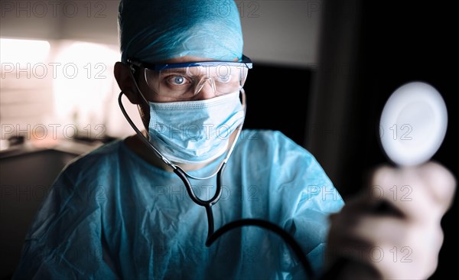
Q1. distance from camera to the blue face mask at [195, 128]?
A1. 0.860 meters

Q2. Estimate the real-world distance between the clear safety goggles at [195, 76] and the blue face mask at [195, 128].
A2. 0.072 meters

